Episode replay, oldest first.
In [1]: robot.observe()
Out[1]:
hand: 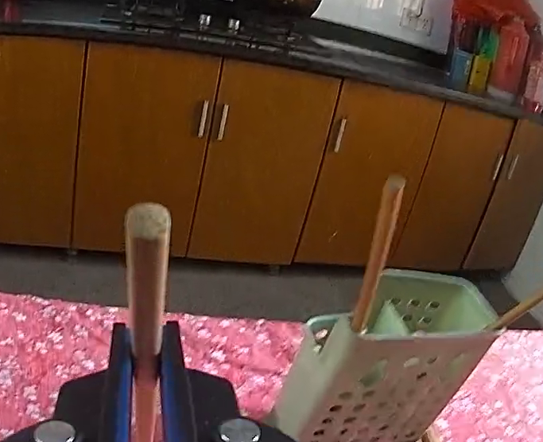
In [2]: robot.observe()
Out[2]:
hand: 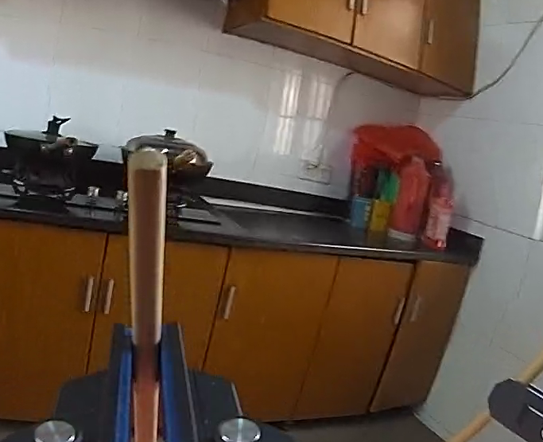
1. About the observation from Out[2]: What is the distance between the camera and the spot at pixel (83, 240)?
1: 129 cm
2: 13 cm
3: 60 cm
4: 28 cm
1: 129 cm
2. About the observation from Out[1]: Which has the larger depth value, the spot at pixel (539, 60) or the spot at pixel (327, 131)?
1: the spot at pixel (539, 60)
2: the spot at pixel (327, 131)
1: the spot at pixel (539, 60)
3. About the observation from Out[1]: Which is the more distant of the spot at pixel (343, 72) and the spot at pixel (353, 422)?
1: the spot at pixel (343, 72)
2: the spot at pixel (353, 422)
1: the spot at pixel (343, 72)
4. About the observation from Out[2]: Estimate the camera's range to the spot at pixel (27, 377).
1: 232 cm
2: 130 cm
2: 130 cm
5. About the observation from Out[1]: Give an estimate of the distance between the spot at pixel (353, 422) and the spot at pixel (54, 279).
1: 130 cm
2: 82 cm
1: 130 cm
